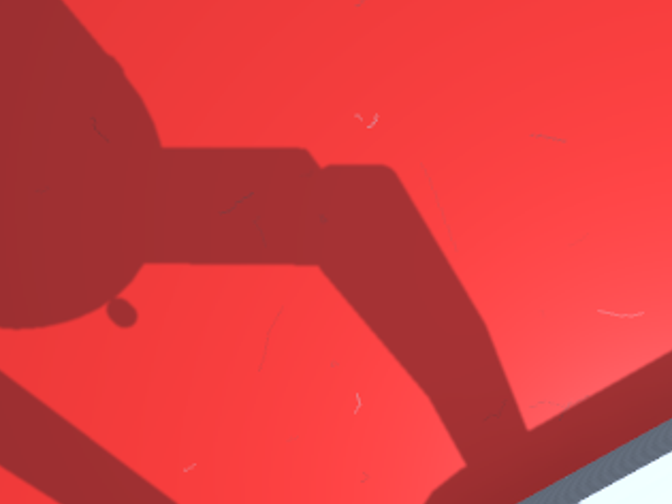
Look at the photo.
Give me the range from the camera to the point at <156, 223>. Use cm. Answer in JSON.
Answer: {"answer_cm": 16.6}
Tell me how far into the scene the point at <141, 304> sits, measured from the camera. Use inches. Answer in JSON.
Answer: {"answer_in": 6.6}
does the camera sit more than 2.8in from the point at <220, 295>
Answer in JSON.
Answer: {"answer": true}
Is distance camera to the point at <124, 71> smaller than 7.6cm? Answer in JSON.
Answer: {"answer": false}
